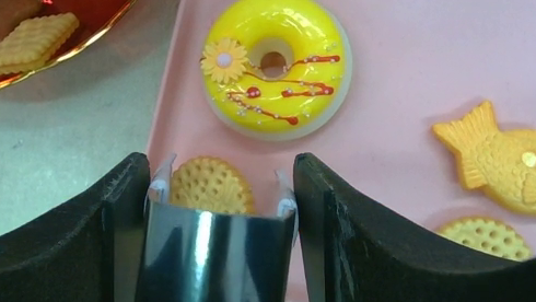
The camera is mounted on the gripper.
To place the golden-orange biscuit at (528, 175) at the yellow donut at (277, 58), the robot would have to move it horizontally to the left in the image.
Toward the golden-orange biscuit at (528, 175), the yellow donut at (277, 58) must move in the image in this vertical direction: down.
